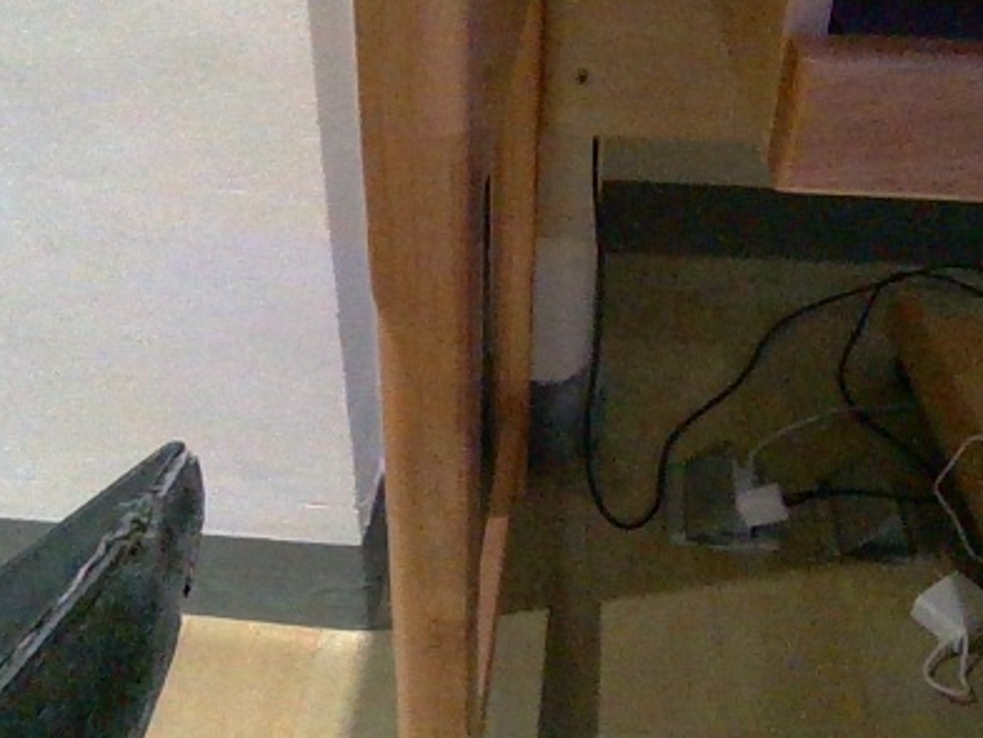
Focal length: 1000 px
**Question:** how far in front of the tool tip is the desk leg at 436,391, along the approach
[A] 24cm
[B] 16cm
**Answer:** [A]

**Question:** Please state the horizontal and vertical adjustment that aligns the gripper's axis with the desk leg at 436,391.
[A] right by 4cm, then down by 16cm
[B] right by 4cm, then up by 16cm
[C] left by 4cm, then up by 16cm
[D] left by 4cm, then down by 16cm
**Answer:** [D]

